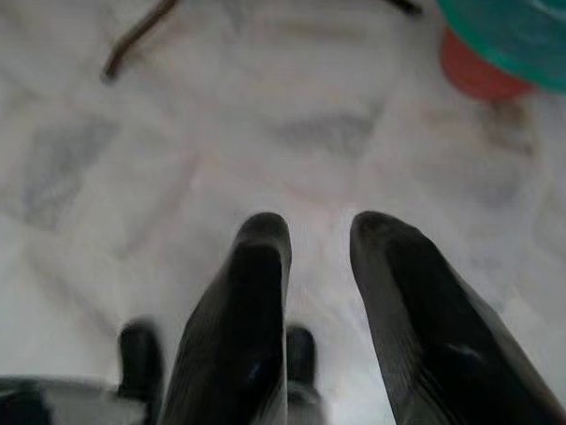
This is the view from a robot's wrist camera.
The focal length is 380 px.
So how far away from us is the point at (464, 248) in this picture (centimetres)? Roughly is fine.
Roughly 65 cm
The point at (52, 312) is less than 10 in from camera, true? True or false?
False
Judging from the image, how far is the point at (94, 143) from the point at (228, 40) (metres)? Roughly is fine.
Roughly 0.35 m
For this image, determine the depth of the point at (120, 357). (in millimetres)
Roughly 561 mm
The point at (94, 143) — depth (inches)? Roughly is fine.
Roughly 30 in
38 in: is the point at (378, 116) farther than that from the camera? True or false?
False
